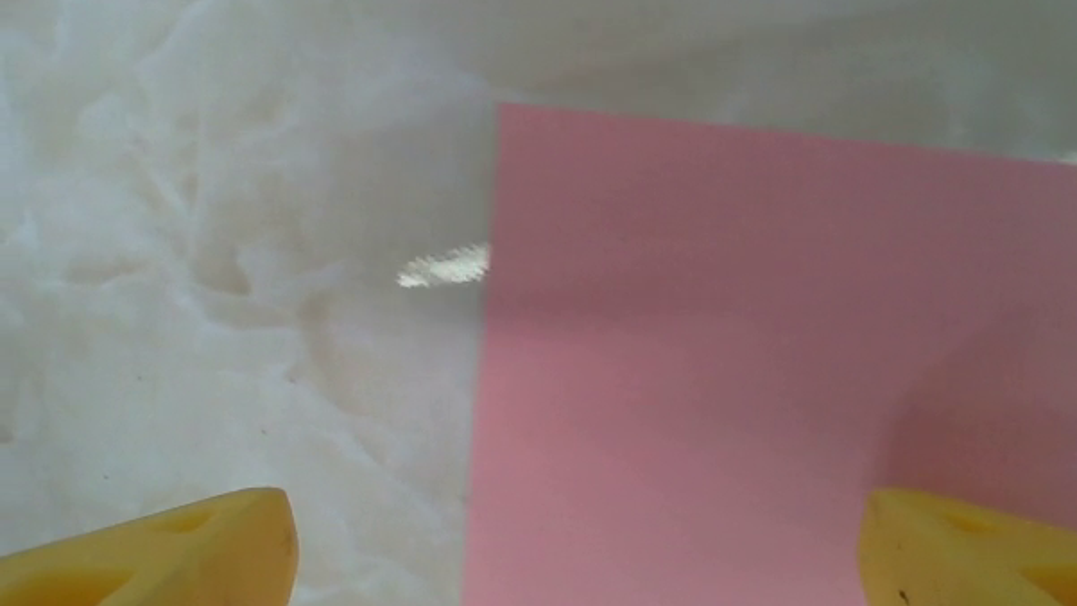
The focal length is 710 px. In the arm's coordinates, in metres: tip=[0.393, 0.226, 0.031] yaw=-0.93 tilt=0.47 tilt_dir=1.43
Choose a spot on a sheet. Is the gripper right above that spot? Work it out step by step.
Sheet: at (771, 411)
Spot straight below the gripper: (622, 459)
Error right in the image ≈ 0.023 m
Error up in the image ≈ 0.010 m
Image right, in the arm's axes = (cos(yaw), sin(yaw)) = (cos(-0.93), sin(-0.93)) = (0.598, -0.802)
Image up, in the arm's axes = (-sin(yaw), cos(yaw)) = (0.802, 0.598)
Move = error right × image right + error up × image up = 0.023 × (0.598, -0.802) + 0.010 × (0.802, 0.598) = (0.022, -0.012) m
New position = tip + move = (0.393, 0.226) + (0.022, -0.012) = (0.415, 0.214) m
Distance to move = √(0.022² + (-0.012)²) = 0.025 m
Lined up (within 0.02 m)? 0.025 ≥ 0.02, so no
